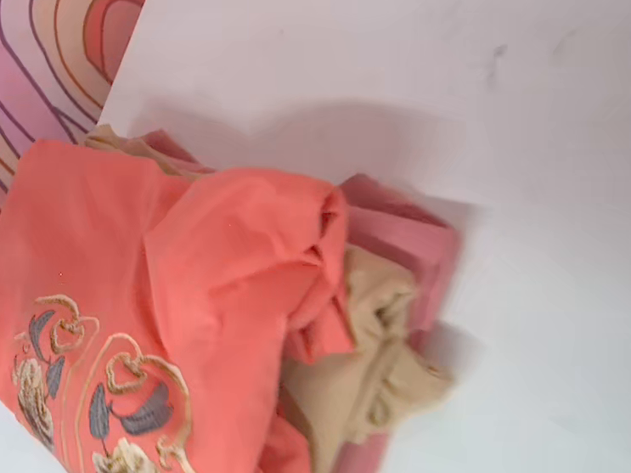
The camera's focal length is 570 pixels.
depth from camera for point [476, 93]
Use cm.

32.1cm.

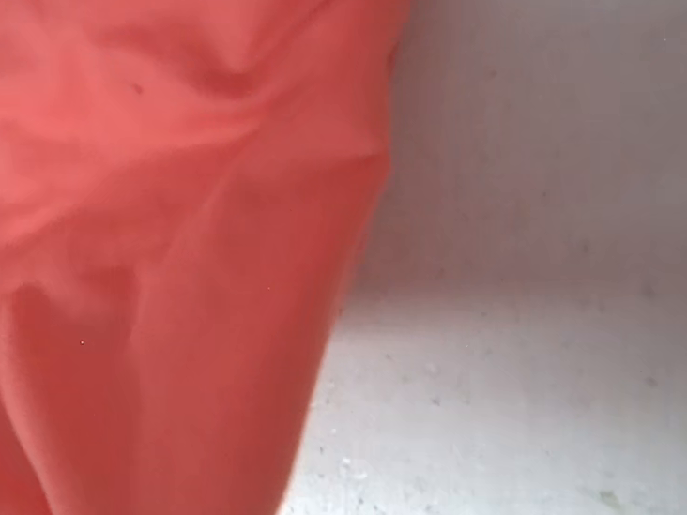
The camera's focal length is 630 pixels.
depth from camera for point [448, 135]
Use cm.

15.1cm.

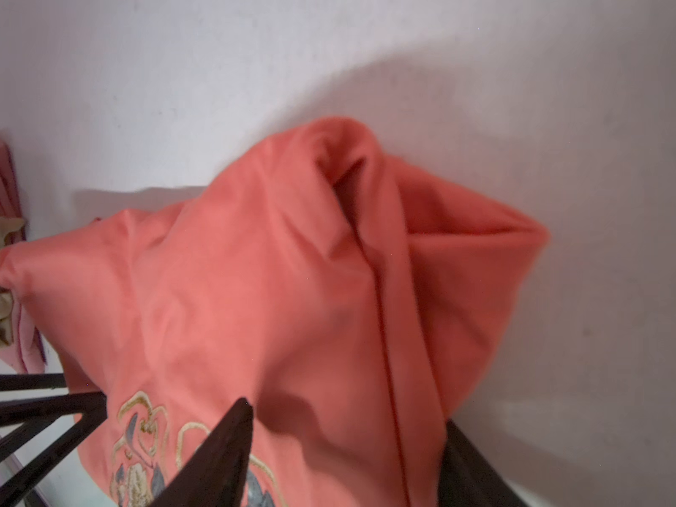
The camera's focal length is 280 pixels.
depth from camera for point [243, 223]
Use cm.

8.9cm.

